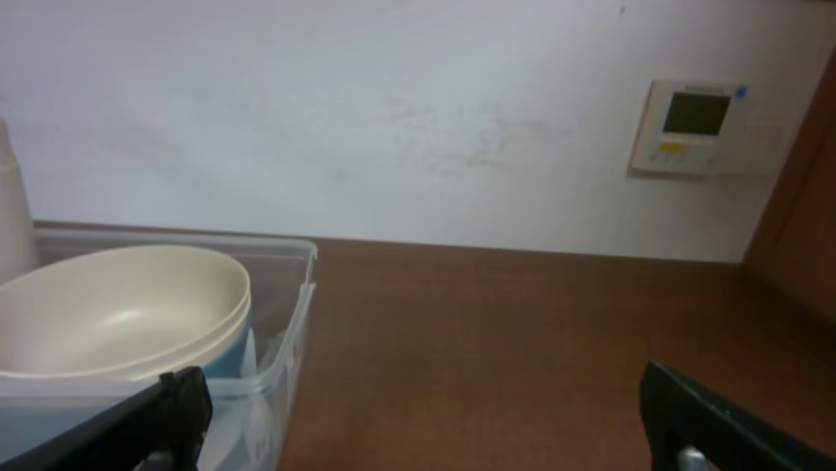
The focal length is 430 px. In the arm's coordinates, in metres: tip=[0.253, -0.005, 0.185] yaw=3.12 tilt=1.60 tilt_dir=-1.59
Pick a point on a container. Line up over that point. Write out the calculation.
Container: at (45, 404)
Spot straight below the gripper: below the image
Offset right in the image ≈ -0.184 m
Offset up in the image ≈ 0.091 m
Image right, in the arm's axes = (cos(yaw), sin(yaw)) = (cos(3.12), sin(3.12)) = (-1.000, 0.022)
Image up, in the arm's axes = (-sin(yaw), cos(yaw)) = (-0.022, -1.000)
Move = offset right * image right + offset up * image up = -0.184 * (-1.000, 0.022) + 0.091 * (-0.022, -1.000) = (0.182, -0.095) m
Target = tip + move = (0.253, -0.005) + (0.182, -0.095) = (0.435, -0.100) m
Length of the move = sqrt(0.182^2 + (-0.095)^2) = 0.205 m
Already lined up (within 0.02 m)? 0.205 >= 0.02, so no
